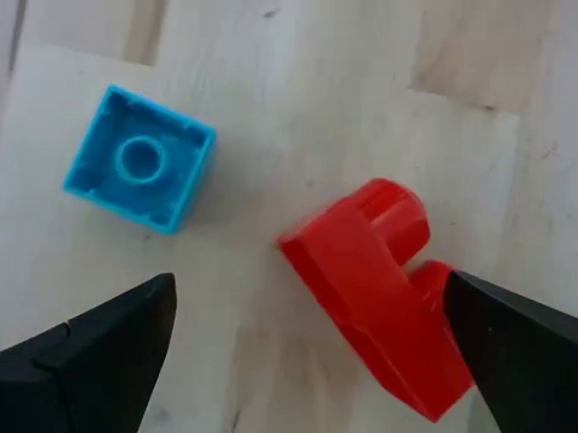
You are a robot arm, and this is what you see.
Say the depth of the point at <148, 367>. 8.7 cm
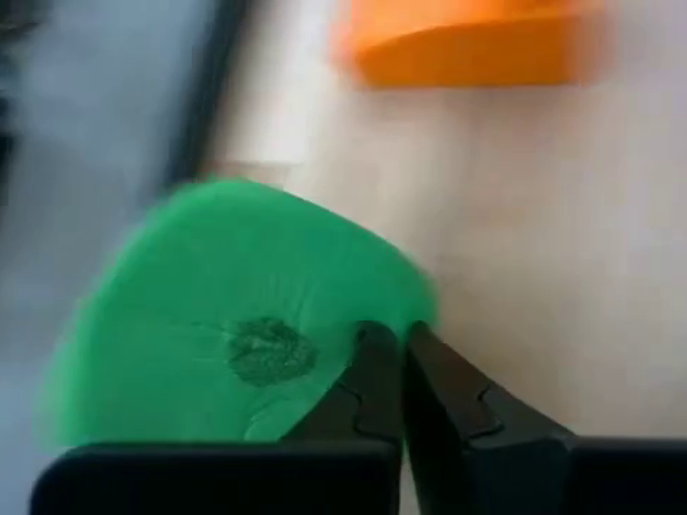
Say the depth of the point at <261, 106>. 20.3 cm
